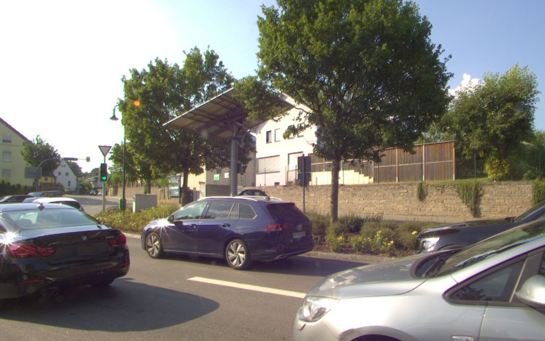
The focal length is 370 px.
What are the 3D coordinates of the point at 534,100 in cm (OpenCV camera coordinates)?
(1517, -391, 2119)

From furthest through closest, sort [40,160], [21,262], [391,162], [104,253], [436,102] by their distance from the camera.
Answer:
1. [40,160]
2. [391,162]
3. [436,102]
4. [104,253]
5. [21,262]

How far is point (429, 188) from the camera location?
74.3 feet

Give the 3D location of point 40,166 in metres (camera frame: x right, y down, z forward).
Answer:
(-31.05, -0.43, 51.38)

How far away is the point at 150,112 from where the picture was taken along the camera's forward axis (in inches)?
693

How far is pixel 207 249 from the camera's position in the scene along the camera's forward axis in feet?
26.2

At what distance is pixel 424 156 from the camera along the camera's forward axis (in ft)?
83.3

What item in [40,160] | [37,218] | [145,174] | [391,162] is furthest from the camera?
[40,160]

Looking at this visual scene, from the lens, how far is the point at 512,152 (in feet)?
71.8

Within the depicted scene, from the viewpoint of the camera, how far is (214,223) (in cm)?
801

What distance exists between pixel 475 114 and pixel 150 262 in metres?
17.9

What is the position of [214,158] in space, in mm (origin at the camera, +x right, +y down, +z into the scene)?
(-2821, -535, 18332)

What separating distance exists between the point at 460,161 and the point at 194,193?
31806 millimetres

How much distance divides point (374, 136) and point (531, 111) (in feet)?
47.9

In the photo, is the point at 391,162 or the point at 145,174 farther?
the point at 145,174

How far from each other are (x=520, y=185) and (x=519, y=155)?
5574mm

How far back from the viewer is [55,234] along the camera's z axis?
4874 mm

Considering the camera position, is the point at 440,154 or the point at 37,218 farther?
the point at 440,154

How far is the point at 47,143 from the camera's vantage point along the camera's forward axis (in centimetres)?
5548

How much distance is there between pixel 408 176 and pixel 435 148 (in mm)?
2622

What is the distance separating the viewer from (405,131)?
9.82 m

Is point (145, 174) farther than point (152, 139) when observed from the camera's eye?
Yes

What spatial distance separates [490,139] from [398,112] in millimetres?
13440
